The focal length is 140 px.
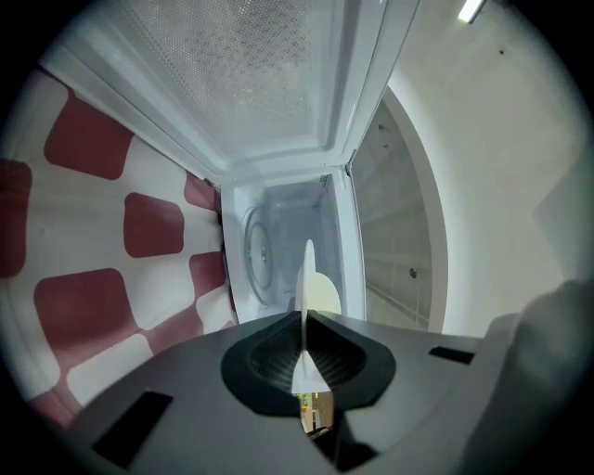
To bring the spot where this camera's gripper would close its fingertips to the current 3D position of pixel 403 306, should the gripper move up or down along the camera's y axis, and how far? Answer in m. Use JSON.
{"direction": "down", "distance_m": 1.655}

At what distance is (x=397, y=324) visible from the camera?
305.2cm

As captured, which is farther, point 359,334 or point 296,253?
point 296,253

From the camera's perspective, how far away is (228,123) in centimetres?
11.3

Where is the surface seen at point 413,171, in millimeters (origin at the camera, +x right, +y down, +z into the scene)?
(2234, -1338, 2107)

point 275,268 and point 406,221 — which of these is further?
point 406,221

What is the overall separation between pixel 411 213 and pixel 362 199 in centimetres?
218.4

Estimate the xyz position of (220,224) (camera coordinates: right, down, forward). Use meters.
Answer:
(-0.152, -0.031, 0.252)

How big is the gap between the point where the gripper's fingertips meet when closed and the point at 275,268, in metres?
0.342

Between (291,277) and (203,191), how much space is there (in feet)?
1.206

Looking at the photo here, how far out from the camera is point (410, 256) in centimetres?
261.6

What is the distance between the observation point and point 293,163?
19.5 centimetres

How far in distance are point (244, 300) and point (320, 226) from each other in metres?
0.323

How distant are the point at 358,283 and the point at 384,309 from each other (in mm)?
4858

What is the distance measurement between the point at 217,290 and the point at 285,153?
24.8 cm

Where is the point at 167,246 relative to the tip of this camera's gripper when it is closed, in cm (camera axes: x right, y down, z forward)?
(-16.6, -4.6, 2.3)

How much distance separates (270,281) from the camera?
36.9cm

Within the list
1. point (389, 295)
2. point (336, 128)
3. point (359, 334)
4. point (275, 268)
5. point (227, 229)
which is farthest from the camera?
point (389, 295)

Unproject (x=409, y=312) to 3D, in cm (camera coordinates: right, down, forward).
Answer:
(267.9, 174.4, 262.3)

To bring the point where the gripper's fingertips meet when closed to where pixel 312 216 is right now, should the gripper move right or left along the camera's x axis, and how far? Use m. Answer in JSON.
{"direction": "right", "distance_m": 0.039}

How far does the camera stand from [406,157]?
2.186m

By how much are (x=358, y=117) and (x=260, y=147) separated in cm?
12.3

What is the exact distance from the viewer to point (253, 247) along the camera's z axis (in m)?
0.289

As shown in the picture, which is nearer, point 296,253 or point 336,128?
point 336,128

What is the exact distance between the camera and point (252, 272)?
26.6 centimetres

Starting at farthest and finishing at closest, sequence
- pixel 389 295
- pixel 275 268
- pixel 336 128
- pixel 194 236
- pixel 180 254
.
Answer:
pixel 389 295 > pixel 275 268 > pixel 194 236 > pixel 180 254 > pixel 336 128

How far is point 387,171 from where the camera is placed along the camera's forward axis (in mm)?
2896
